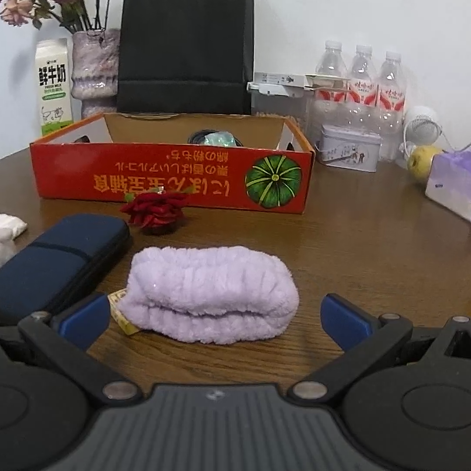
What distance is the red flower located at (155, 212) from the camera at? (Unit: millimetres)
Roughly 281 millimetres
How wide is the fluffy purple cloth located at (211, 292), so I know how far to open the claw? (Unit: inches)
Roughly 2.3 inches
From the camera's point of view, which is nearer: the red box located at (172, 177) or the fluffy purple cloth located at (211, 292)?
The fluffy purple cloth
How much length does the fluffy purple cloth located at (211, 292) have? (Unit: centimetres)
Roughly 10.1 centimetres
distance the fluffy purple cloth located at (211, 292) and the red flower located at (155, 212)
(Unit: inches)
Roughly 5.2 inches
